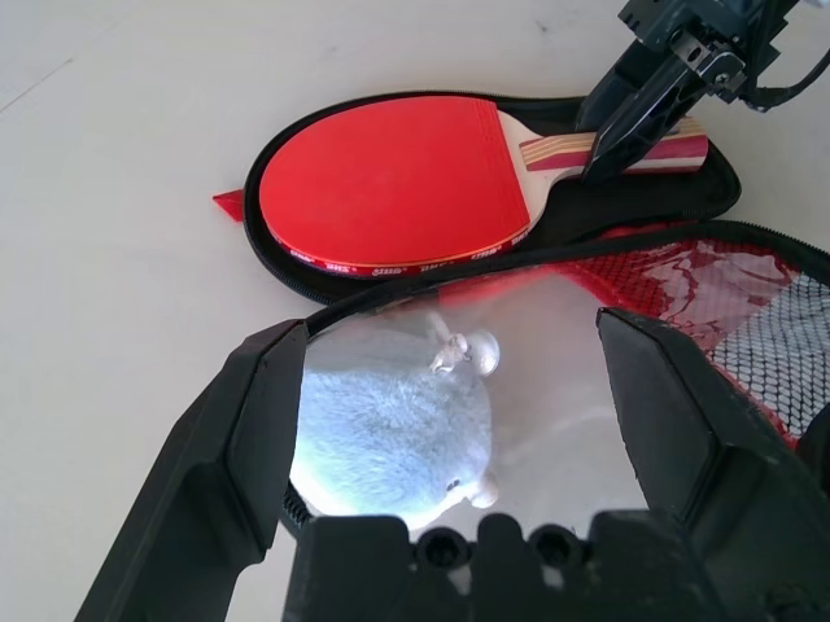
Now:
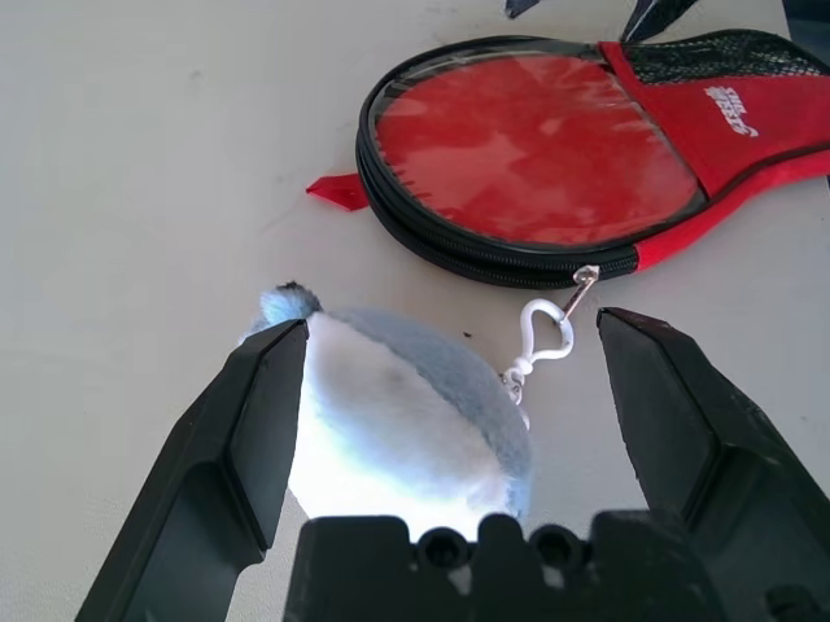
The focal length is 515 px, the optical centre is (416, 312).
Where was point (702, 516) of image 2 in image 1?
on the gripper
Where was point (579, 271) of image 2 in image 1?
moved
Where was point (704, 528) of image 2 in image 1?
on the gripper
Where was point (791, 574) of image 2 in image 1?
on the gripper
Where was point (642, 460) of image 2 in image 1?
on the gripper
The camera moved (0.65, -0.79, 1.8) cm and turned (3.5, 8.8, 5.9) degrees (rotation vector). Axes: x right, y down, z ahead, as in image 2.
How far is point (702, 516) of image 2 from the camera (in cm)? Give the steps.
Match in image 1: it moves with the camera, so can't triangulate
Depth ≈ 8.1 cm
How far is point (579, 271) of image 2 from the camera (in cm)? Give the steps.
Match in image 1: it moved, so can't triangulate
Depth ≈ 22.5 cm
